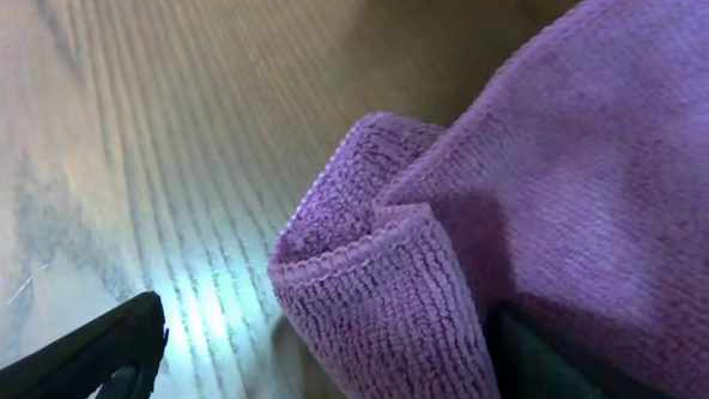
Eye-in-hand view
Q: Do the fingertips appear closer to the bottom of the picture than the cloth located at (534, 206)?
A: Yes.
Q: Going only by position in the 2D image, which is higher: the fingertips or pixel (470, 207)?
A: Pixel (470, 207).
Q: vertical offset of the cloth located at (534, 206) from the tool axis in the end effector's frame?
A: 2.8 centimeters up.
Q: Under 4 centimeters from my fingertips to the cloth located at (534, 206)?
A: No.
